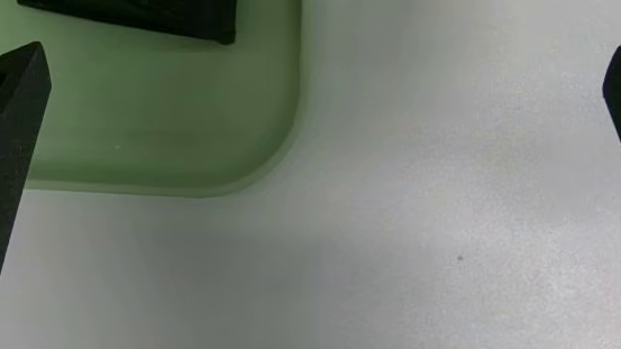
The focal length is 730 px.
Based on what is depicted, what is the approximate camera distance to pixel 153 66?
0.749 ft

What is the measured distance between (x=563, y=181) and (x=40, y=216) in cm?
16.8

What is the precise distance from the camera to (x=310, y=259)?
0.238 m

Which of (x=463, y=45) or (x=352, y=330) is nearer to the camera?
(x=463, y=45)

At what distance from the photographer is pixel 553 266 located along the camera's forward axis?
0.232m

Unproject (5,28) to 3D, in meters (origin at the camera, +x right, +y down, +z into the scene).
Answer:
(-0.101, -0.048, 0.230)

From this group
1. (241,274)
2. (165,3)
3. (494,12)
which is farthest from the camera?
(241,274)

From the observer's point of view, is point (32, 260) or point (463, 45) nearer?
point (463, 45)

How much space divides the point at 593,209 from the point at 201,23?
0.130 meters

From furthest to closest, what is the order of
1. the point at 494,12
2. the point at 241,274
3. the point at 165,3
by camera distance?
the point at 241,274, the point at 494,12, the point at 165,3

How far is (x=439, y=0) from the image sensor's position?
219mm

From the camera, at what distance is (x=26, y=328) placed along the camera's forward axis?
0.252 meters

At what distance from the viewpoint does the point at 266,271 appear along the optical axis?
0.240m

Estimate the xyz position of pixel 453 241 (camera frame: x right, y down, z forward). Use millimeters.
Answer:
(44, 20, 233)

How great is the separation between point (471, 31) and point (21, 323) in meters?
0.179

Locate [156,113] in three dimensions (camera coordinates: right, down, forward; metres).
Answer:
(-0.050, -0.020, 0.231)

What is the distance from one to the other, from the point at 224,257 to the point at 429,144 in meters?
0.075

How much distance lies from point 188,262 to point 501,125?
0.357 feet

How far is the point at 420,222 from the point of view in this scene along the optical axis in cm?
23.3

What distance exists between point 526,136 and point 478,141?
14 millimetres

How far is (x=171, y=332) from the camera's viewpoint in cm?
24.7

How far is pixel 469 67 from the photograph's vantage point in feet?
0.729
